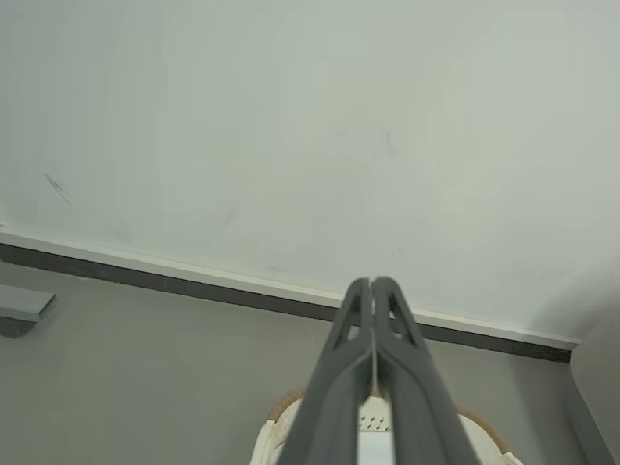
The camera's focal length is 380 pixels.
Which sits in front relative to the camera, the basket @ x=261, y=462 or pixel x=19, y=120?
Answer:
basket @ x=261, y=462
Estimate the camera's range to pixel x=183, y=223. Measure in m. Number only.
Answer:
0.651
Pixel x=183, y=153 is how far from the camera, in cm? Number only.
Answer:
58.6
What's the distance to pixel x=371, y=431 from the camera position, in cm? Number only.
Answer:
45.4
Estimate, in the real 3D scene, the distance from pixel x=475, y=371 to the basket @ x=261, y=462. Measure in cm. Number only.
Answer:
51.2
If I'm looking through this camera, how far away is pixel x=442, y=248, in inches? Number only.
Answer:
24.8
